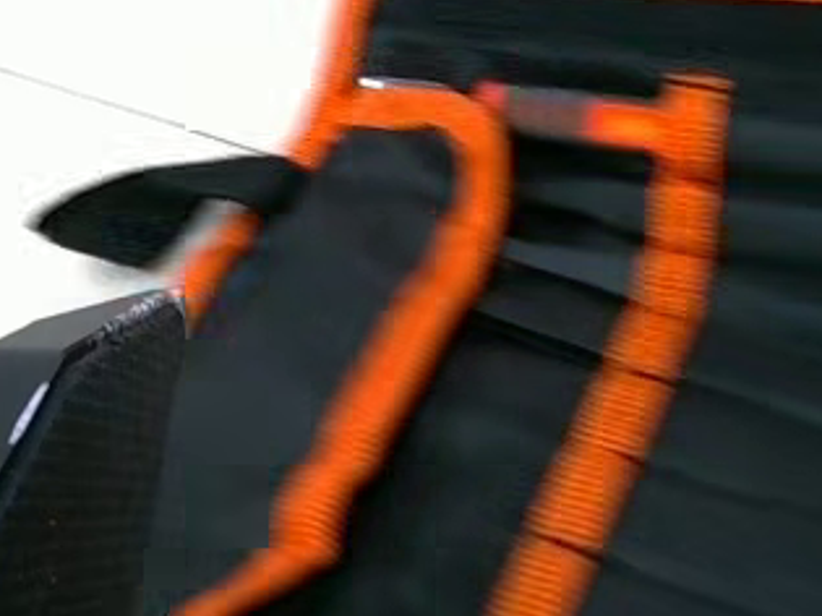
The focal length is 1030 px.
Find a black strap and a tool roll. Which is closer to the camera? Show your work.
Black strap: at (126, 217), depth: about 22.1 cm
Tool roll: at (549, 580), depth: about 14.9 cm
Depths: 14.9 < 22.1
Closer: tool roll
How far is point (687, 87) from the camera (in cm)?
18.6
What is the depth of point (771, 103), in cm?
17.8
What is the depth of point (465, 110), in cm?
20.8
